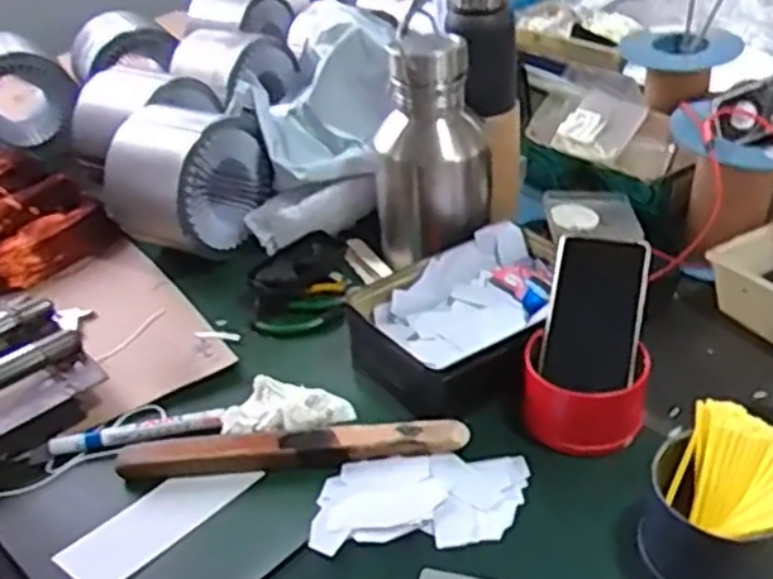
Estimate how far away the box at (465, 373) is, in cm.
76.4
